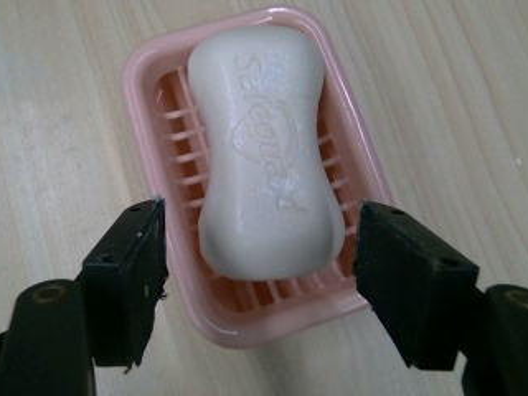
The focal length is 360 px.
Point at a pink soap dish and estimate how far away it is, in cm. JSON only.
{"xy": [245, 312], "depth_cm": 13.2}
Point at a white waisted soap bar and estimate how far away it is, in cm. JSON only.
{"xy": [271, 218], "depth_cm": 11.7}
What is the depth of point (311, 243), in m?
0.118
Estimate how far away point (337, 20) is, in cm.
17.9
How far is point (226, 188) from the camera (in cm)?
12.1
